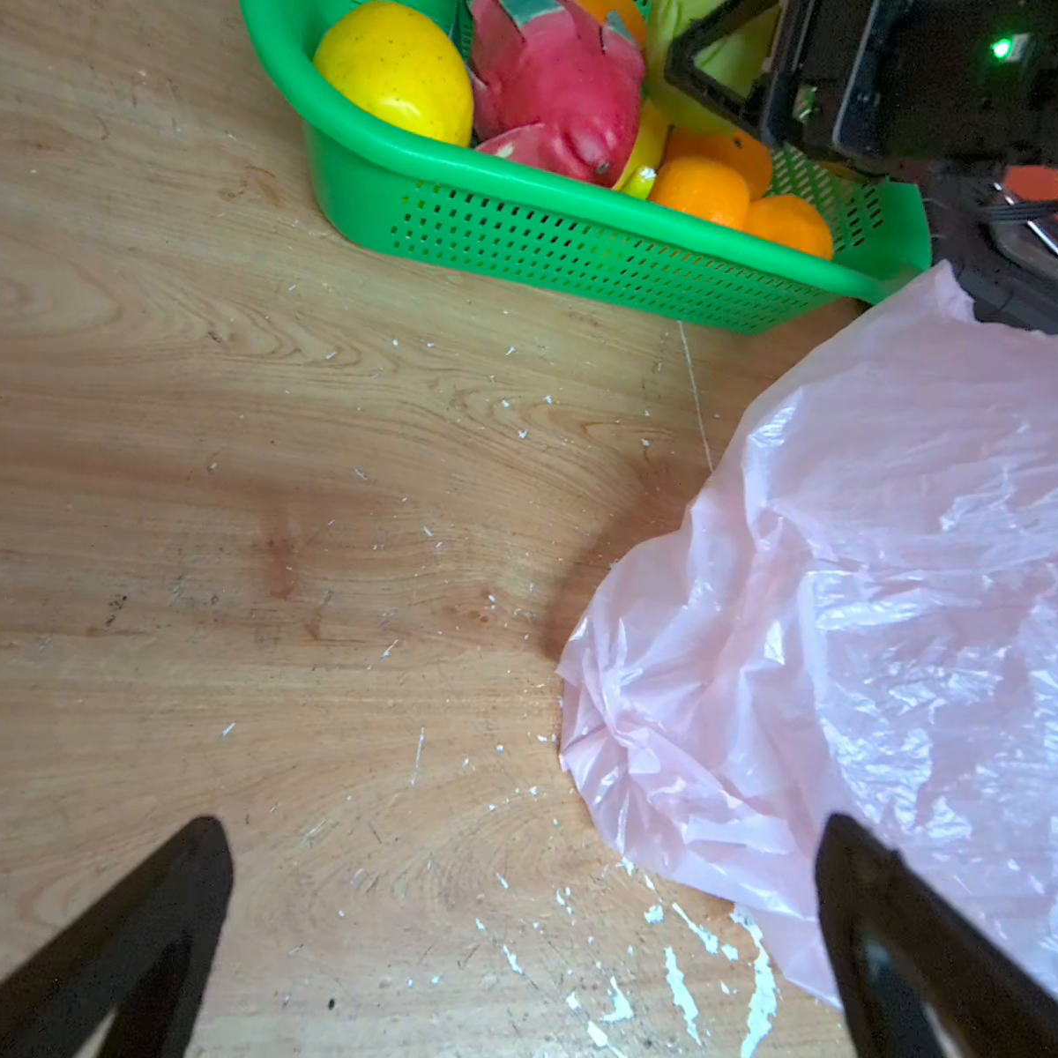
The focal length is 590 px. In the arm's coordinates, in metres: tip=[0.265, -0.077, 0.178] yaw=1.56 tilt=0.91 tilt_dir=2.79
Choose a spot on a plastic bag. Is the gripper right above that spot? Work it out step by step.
Plastic bag: at (986, 596)
Spot straight below the gripper: (352, 797)
Error right in the image ~ 0.186 m
Error up in the image ~ 0.059 m
Image right, in the arm's axes = (cos(yaw), sin(yaw)) = (cos(1.56), sin(1.56)) = (0.011, 1.000)
Image up, in the arm's axes = (-sin(yaw), cos(yaw)) = (-1.000, 0.011)
Move = error right * image right + error up * image up = 0.186 * (0.011, 1.000) + 0.059 * (-1.000, 0.011) = (-0.057, 0.187) m
Target = tip + move = (0.265, -0.077) + (-0.057, 0.187) = (0.208, 0.110) m
Length of the move = sqrt((-0.057)**2 + 0.187**2) = 0.195 m
Lined up (within 0.02 m)? 0.195 >= 0.02, so no
